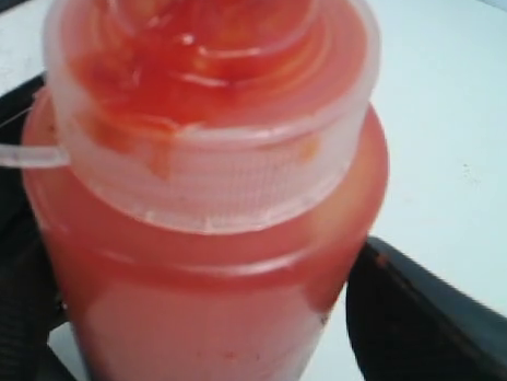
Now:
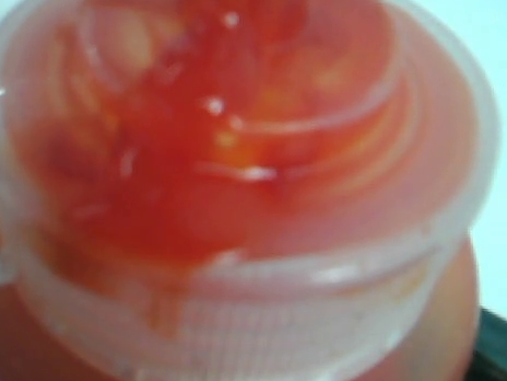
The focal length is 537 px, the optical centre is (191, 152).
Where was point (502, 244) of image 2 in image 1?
[506, 261]
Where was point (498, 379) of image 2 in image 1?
on the gripper
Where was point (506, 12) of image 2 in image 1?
out of view
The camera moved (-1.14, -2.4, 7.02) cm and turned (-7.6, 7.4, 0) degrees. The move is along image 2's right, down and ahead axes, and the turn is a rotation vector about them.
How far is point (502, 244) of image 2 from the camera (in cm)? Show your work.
Match in image 1: (506, 261)
Lens distortion: small
Without the rotation = (506, 261) rotated by (7.6, -7.4, 0) degrees = (414, 184)
Parallax in x = 414 - 502 = -88 px
Pixels from centre = 414 - 191 = 223 px
Depth = (focal length * move right - pixels from centre * move ahead) / parallax = (537 * (-1.14) - 223 * 7.02) / (-88) = (-612.18 - 1565.46) / (-88) = -2177.64 / (-88) = 24.7 cm
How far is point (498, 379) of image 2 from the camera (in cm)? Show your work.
Match in image 1: it moves with the camera, so can't triangulate
Estimated depth ≈ 6.3 cm
